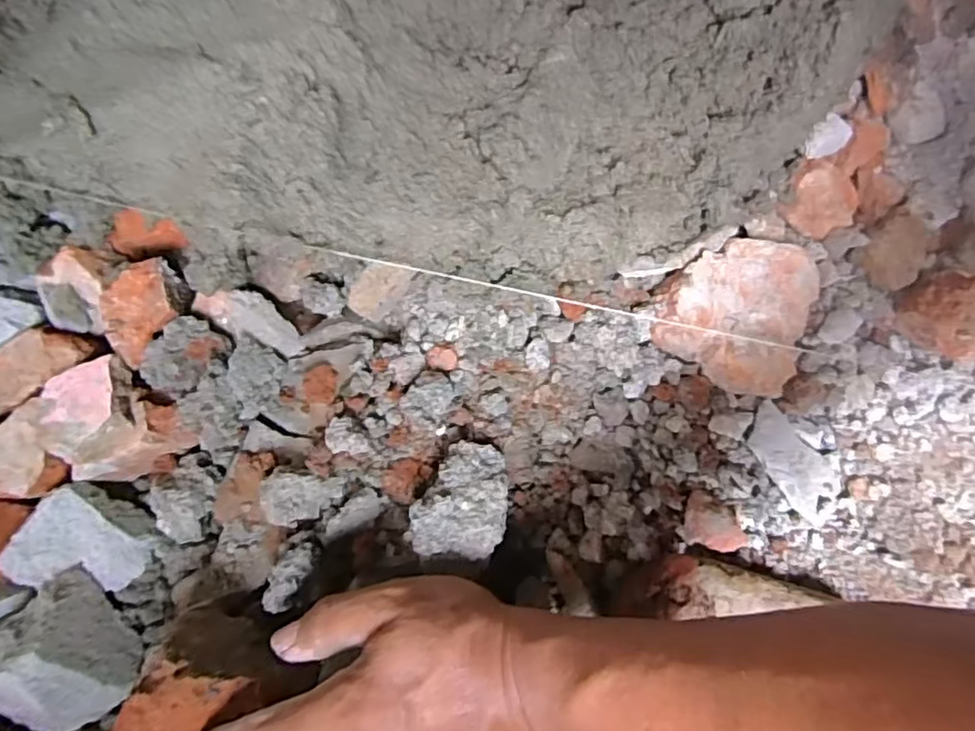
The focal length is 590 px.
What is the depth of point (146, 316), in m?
0.34
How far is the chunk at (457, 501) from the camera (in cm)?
32.3
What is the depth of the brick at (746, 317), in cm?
36.0
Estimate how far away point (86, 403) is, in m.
0.32
